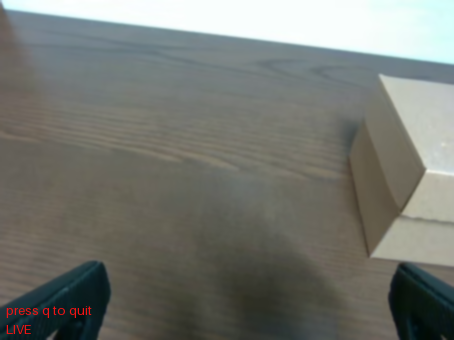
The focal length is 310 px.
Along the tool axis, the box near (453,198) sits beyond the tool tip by 10 centimetres.
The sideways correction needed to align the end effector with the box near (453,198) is 13 centimetres to the right.
